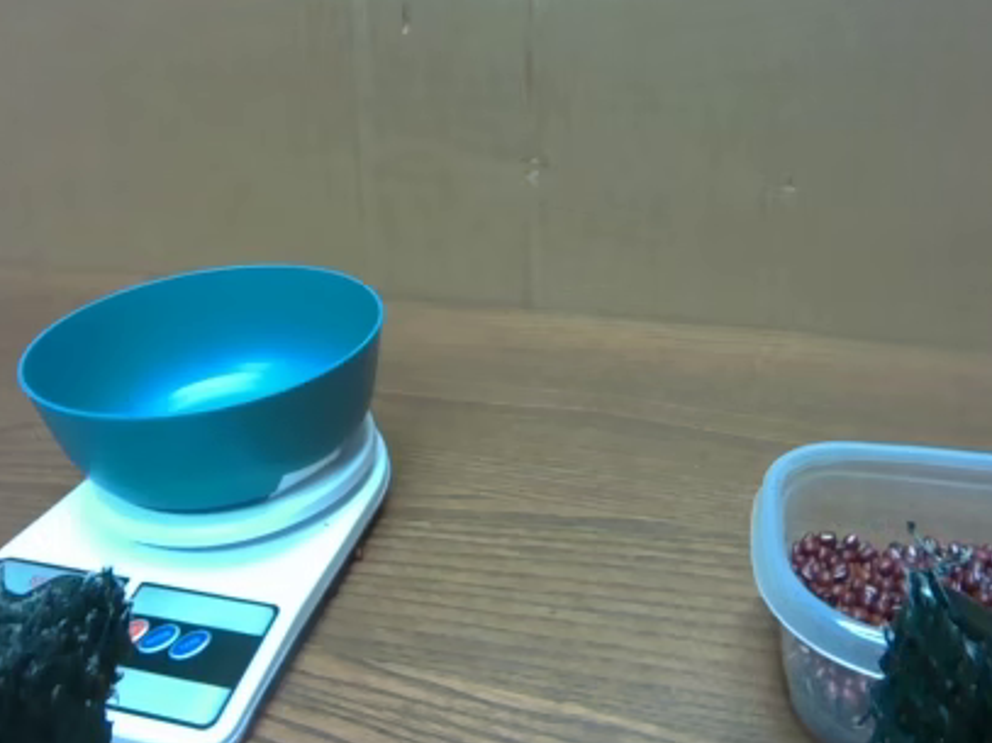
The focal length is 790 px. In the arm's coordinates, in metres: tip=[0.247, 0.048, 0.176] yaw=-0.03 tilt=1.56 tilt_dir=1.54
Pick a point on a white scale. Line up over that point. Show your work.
White scale: pixel (230, 573)
Spot straight below the gripper: below the picture
Error right in the picture ≈ -0.127 m
Error up in the picture ≈ 0.192 m
Picture right, in the arm's axes = (cos(yaw), sin(yaw)) = (cos(-0.03), sin(-0.03)) = (1.000, -0.030)
Picture up, in the arm's axes = (-sin(yaw), cos(yaw)) = (0.030, 1.000)
Move = error right * picture right + error up * picture up = -0.127 * (1.000, -0.030) + 0.192 * (0.030, 1.000) = (-0.121, 0.196) m
Goal = tip + move = (0.247, 0.048) + (-0.121, 0.196) = (0.126, 0.244) m
Length of the move = sqrt((-0.121)^2 + 0.196^2) = 0.230 m
Lined up already (within 0.02 m)? 0.230 >= 0.02, so no
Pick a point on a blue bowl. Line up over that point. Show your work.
Blue bowl: pixel (196, 383)
Spot straight below the gripper: below the picture
Error right in the picture ≈ -0.185 m
Error up in the picture ≈ 0.322 m
Picture right, in the arm's axes = (cos(yaw), sin(yaw)) = (cos(-0.03), sin(-0.03)) = (1.000, -0.030)
Picture up, in the arm's axes = (-sin(yaw), cos(yaw)) = (0.030, 1.000)
Move = error right * picture right + error up * picture up = -0.185 * (1.000, -0.030) + 0.322 * (0.030, 1.000) = (-0.175, 0.328) m
Goal = tip + move = (0.247, 0.048) + (-0.175, 0.328) = (0.072, 0.376) m
Length of the move = sqrt((-0.175)^2 + 0.328^2) = 0.372 m
Lined up already (within 0.02 m)? 0.372 >= 0.02, so no
